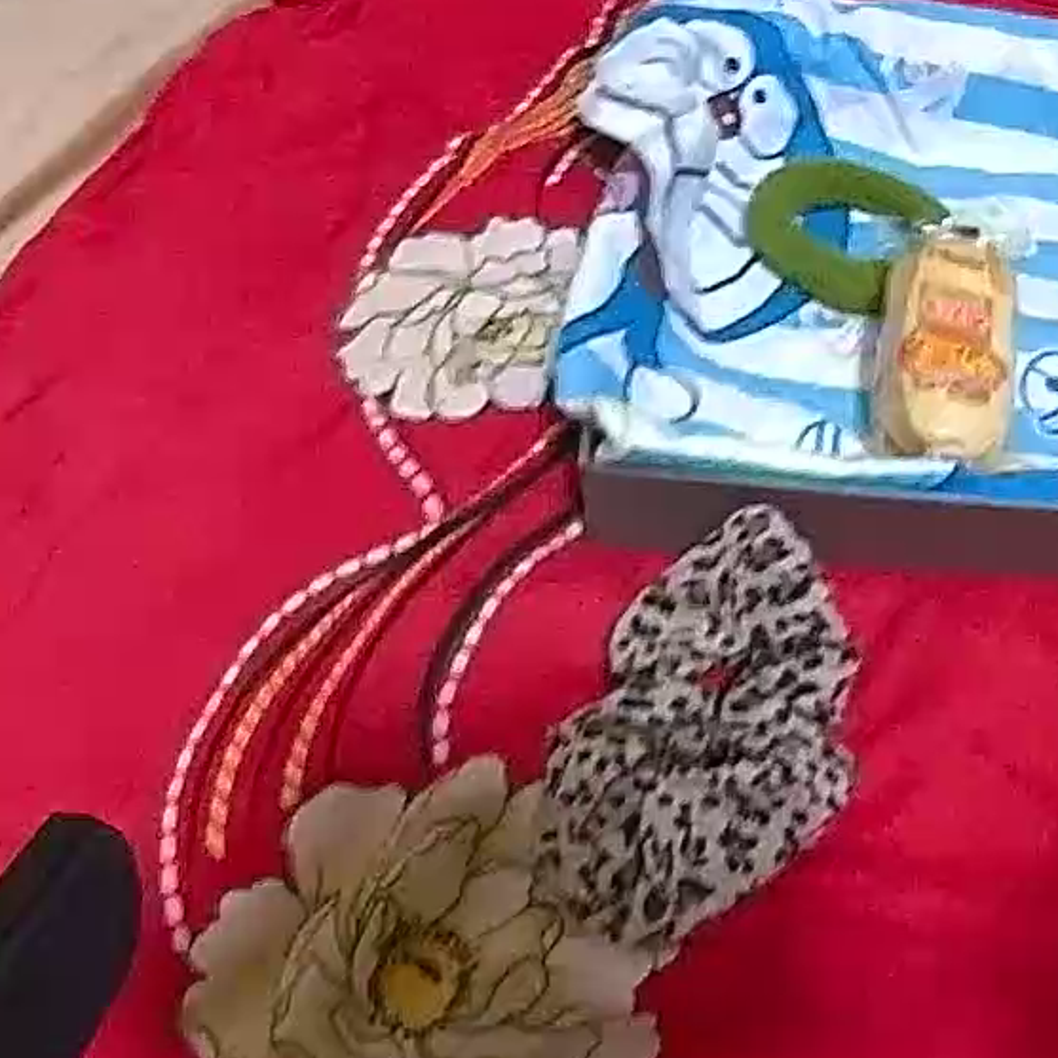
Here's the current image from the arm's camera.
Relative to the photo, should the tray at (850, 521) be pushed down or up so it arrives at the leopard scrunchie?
down

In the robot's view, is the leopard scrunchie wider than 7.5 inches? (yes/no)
no

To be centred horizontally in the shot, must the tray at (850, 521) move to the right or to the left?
left

